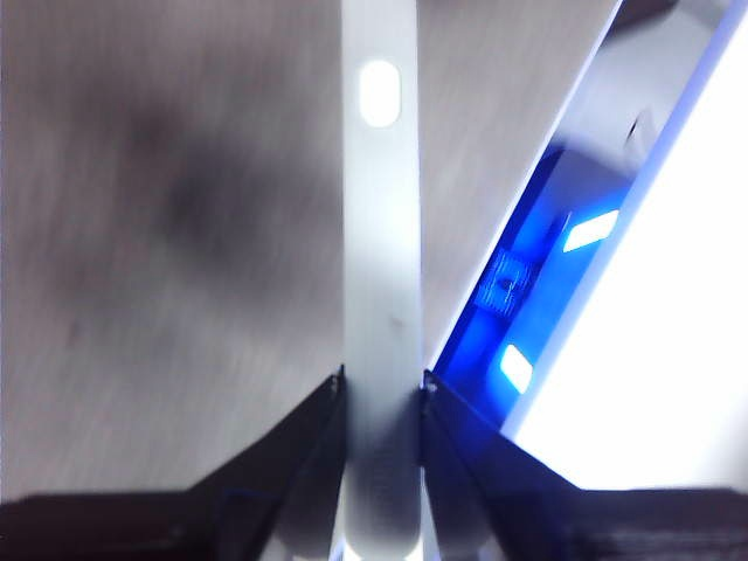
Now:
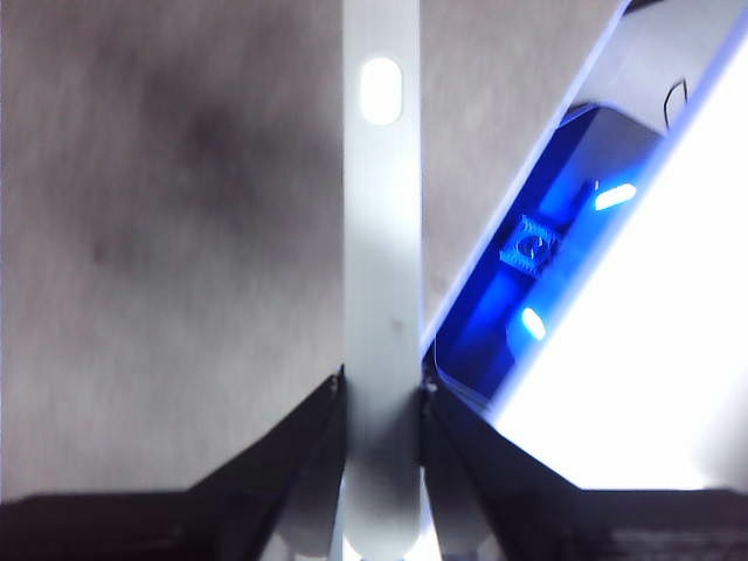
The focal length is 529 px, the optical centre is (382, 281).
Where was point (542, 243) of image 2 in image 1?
[518, 281]
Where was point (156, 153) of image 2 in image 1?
[132, 231]
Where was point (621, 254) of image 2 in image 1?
[596, 313]
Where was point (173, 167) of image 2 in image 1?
[150, 244]
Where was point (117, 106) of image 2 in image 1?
[92, 187]
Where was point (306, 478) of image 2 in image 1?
on the gripper
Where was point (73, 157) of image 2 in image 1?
[47, 238]
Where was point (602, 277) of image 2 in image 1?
[580, 336]
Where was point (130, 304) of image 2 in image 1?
[107, 384]
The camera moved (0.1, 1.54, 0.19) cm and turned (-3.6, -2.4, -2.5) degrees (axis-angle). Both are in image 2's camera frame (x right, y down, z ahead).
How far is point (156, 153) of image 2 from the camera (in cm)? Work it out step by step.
Match in image 1: (132, 231)
Lens distortion: small
Without the rotation = (132, 231) rotated by (3.6, 2.4, 2.5) degrees = (160, 188)
Disparity in y = 188 - 153 = 35 px
Pixels from centre = 188 - 281 = -93 px
Depth = (focal length * move down - pixels from centre * move ahead) / disparity = (529 * 1.54 - (-93) * 0.19) / 35 = (814.66 - (-17.67)) / 35 = 832.33 / 35 = 23.8 cm
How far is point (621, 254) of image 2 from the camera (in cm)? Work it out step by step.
Match in image 1: (596, 313)
Lens distortion: small
Without the rotation = (596, 313) rotated by (3.6, 2.4, 2.5) degrees = (621, 290)
Disparity in y = 290 - 254 = 36 px
Pixels from centre = 290 - 281 = 9 px
Depth = (focal length * move down - pixels from centre * move ahead) / disparity = (529 * 1.54 - 9 * 0.19) / 36 = (814.66 - 1.71) / 36 = 812.95 / 36 = 22.6 cm
